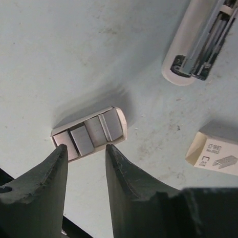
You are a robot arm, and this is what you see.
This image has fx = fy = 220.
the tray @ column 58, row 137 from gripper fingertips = 37 millimeters
